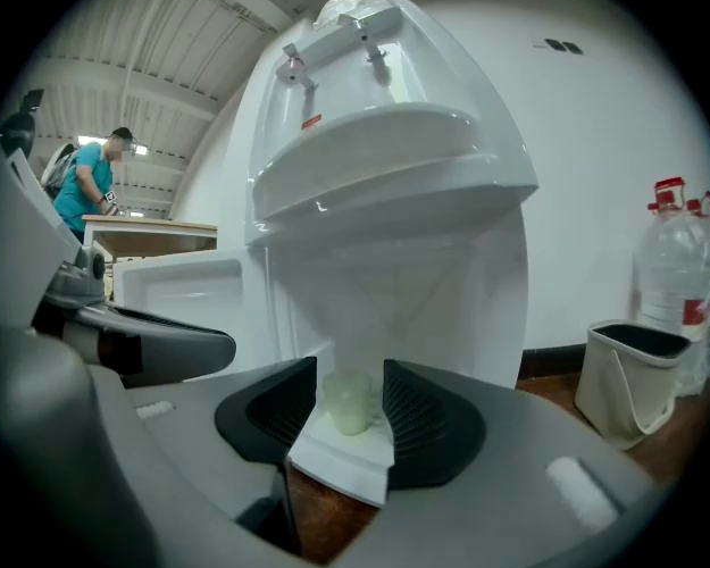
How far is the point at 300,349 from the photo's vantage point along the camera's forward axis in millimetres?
245

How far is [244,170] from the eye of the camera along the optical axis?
21.75 inches

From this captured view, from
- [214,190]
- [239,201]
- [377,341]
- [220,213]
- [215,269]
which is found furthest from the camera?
[214,190]

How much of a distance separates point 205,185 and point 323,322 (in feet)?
8.195

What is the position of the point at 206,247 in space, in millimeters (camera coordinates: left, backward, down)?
(1256, -1157, -299)

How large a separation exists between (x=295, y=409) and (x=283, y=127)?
338mm

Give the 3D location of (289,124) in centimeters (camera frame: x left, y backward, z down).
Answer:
(10.1, -19.1, -24.2)

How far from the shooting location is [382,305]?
33.8cm

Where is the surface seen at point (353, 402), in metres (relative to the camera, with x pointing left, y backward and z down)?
(0.001, -0.226, 0.175)

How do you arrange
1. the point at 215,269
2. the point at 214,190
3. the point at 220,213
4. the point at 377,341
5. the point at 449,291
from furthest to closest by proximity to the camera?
the point at 214,190, the point at 220,213, the point at 377,341, the point at 449,291, the point at 215,269

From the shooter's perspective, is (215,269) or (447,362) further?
(447,362)

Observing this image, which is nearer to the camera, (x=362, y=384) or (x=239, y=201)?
(x=362, y=384)

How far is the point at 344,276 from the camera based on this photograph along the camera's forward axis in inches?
14.27

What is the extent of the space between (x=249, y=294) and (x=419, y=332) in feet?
0.958

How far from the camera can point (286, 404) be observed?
0.067 meters

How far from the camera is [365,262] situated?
0.346m

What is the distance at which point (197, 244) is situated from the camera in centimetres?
105.9

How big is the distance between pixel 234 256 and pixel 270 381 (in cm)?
20.8

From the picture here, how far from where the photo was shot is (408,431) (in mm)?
71

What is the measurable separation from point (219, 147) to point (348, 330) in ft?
8.225

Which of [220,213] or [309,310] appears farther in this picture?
[220,213]

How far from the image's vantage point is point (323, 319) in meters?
0.296

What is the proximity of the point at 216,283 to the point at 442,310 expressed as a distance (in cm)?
37.8
